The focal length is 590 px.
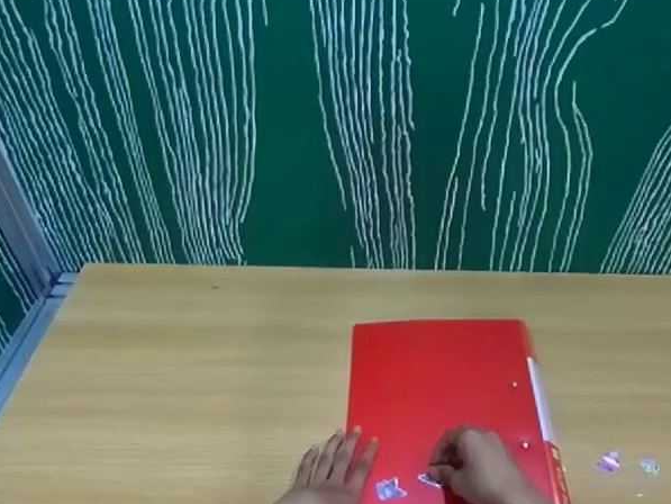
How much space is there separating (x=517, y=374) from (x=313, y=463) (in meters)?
0.281

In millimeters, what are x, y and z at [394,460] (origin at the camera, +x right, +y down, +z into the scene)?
(67, 239, 661)

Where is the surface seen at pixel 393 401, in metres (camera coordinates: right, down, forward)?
(0.073, 0.186, 0.727)

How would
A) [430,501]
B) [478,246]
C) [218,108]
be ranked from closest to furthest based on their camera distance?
[430,501], [218,108], [478,246]

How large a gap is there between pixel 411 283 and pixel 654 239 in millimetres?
371

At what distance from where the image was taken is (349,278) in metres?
0.915

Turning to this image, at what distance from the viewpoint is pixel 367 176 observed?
0.824m

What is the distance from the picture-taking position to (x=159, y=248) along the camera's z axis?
0.938 m

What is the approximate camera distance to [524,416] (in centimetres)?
68.6

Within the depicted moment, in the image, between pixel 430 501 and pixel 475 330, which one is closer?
pixel 430 501

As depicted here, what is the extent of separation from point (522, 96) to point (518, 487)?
0.456 meters

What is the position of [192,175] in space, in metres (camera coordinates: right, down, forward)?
(-0.198, -0.104, 0.848)

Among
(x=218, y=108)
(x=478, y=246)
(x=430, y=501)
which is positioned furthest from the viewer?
(x=478, y=246)

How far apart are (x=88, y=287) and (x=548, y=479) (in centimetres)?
69.7

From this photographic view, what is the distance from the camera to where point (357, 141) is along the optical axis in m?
0.787

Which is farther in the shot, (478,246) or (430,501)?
(478,246)

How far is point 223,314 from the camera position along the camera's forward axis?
0.855m

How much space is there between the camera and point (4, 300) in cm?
90.3

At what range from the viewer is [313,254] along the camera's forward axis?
92.8cm

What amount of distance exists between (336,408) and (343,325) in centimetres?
14.2

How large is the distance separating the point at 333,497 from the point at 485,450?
160 mm

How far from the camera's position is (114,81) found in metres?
0.765
